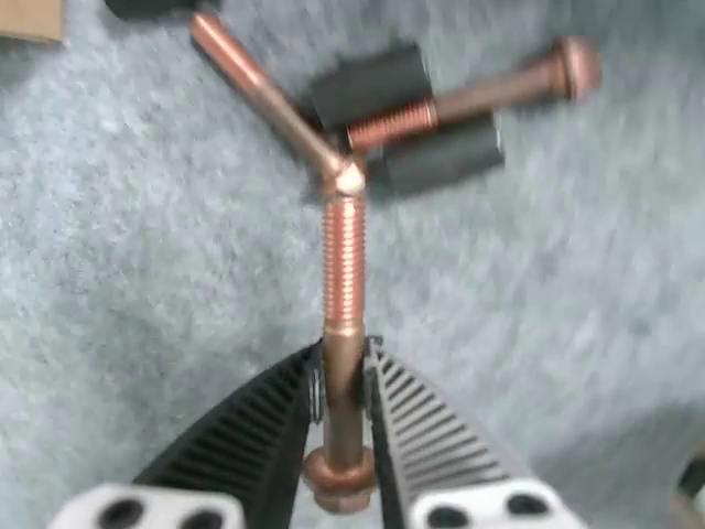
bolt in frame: Yes
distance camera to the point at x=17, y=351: 21.5 cm
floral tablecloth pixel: Not visible
